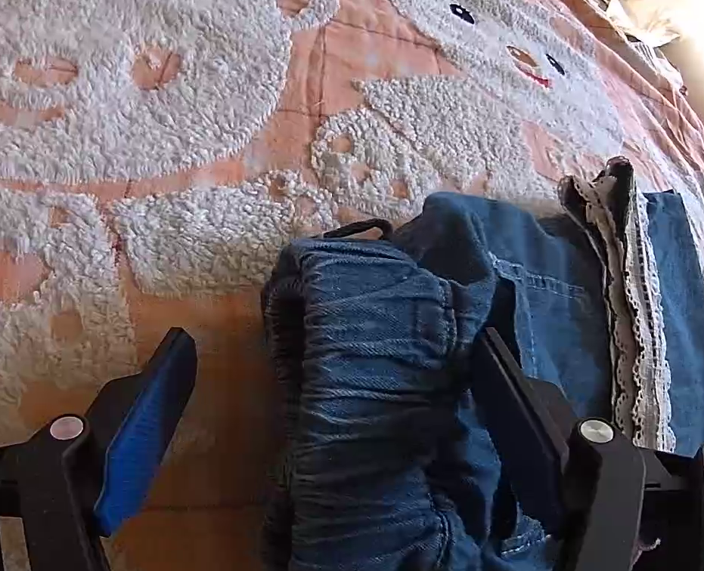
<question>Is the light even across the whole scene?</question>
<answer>No, it's brighter at the top right.</answer>
<question>distance from camera to the surface at (x=403, y=192)?</question>
<answer>Around 20.2 cm.</answer>
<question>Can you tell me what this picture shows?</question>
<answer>A two-jawed gripper is positioned over a blue denim garment with an elastic waistband and lace trim, lying on a peach-and-white cover with fluffy cartoon designs.</answer>
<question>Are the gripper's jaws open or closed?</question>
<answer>Open</answer>
<question>Is the surface at (x=216, y=440) farther from the camera than the pants near (x=389, y=420), or is it the other way around?</question>
<answer>The surface at (x=216, y=440).</answer>
<question>I'm trying to tell which is farther from the camera, the surface at (x=680, y=307) or the bed near (x=25, y=117).</question>
<answer>The surface at (x=680, y=307).</answer>
